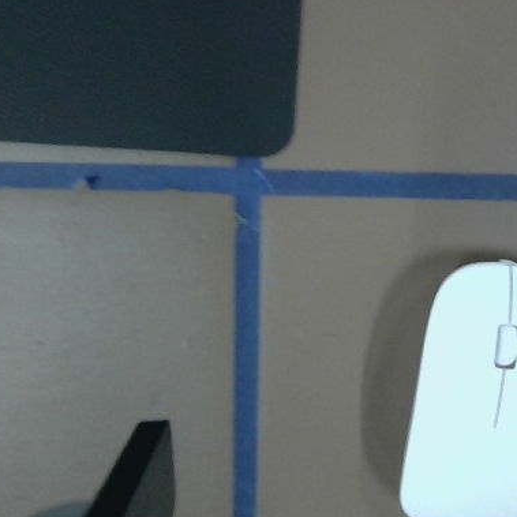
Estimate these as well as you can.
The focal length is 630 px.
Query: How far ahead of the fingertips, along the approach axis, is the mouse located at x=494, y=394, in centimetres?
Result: 6.5
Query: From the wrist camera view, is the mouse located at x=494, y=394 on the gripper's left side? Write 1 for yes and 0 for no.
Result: 0
